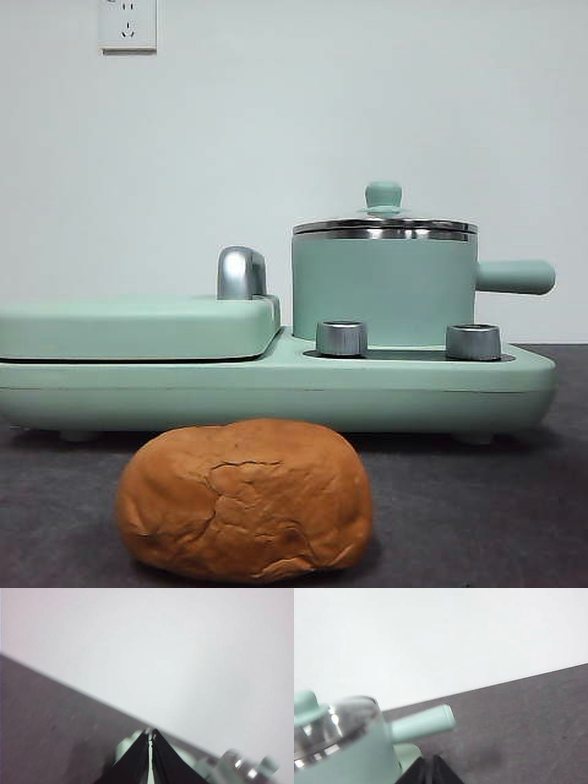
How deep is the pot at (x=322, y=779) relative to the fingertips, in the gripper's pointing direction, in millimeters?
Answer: 148
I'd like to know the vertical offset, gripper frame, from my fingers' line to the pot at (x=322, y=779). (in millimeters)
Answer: 117 down
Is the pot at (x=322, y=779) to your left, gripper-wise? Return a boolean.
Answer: True
